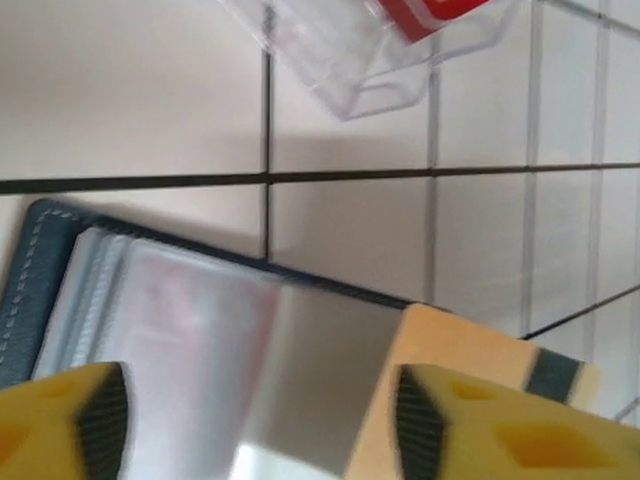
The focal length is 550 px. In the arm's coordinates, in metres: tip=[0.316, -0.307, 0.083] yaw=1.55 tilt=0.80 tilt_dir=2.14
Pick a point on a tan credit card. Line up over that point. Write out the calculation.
Tan credit card: at (433, 337)
Spot straight below the gripper: (103, 313)
Error right in the picture ≈ 0.069 m
Error up in the picture ≈ -0.008 m
Picture right, in the arm's axes = (cos(yaw), sin(yaw)) = (cos(1.55), sin(1.55)) = (0.021, 1.000)
Picture up, in the arm's axes = (-sin(yaw), cos(yaw)) = (-1.000, 0.021)
Move = error right · picture right + error up · picture up = 0.069 · (0.021, 1.000) + (-0.008) · (-1.000, 0.021) = (0.009, 0.069) m
Target = tip + move = (0.316, -0.307) + (0.009, 0.069) = (0.325, -0.238) m
Length of the move = √(0.009² + 0.069²) = 0.070 m
Already lined up (within 0.02 m)? 0.070 ≥ 0.02, so no
